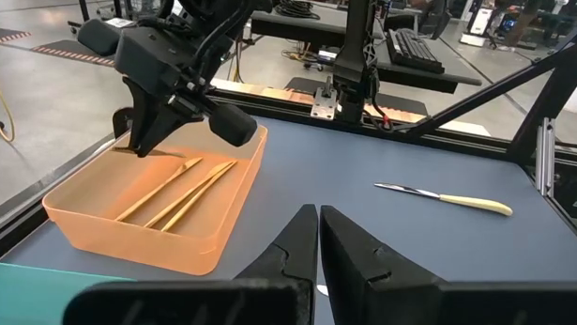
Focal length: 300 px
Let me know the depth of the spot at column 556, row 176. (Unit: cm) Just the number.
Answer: 61.1
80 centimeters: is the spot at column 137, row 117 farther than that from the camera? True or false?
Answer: False
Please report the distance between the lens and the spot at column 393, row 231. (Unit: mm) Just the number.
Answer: 414
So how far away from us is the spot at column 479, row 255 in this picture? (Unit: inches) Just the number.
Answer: 15.5
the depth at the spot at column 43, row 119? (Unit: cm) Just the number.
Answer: 215.4
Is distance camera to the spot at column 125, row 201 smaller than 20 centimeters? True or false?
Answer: False
